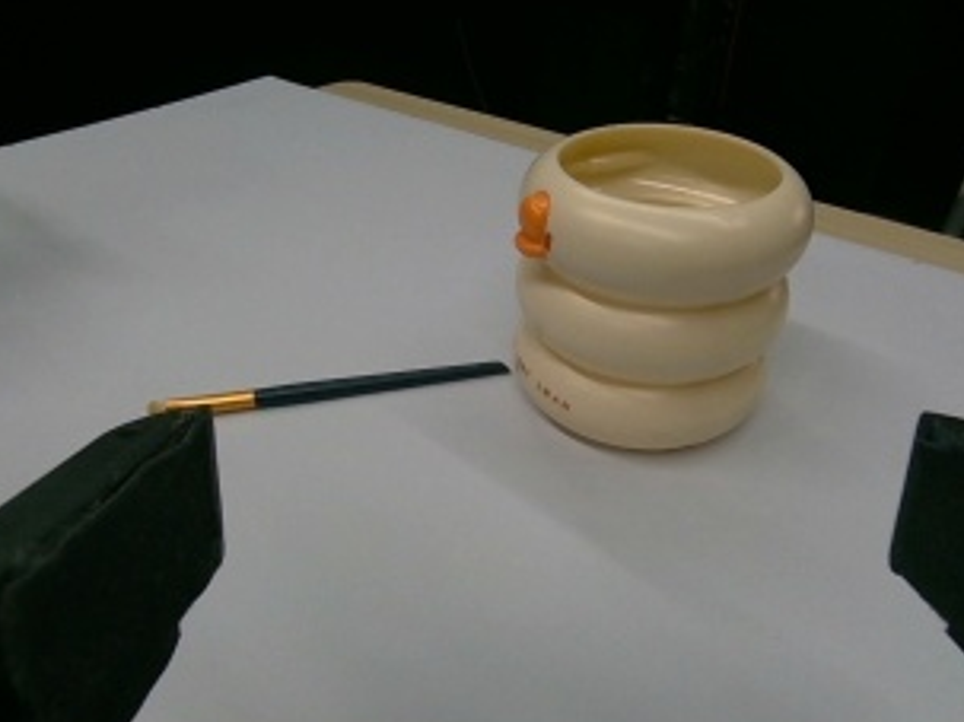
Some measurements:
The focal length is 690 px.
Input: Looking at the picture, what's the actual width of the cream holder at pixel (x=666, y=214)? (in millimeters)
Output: Probably around 95 mm.
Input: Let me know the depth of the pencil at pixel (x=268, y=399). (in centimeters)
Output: Maybe 29.0 cm.
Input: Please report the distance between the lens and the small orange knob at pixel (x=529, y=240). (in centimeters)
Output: 23.4 cm.
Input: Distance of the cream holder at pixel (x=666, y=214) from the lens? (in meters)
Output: Maybe 0.210 m.
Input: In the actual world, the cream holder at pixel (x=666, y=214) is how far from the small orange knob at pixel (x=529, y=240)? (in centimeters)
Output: Close to 4.7 cm.
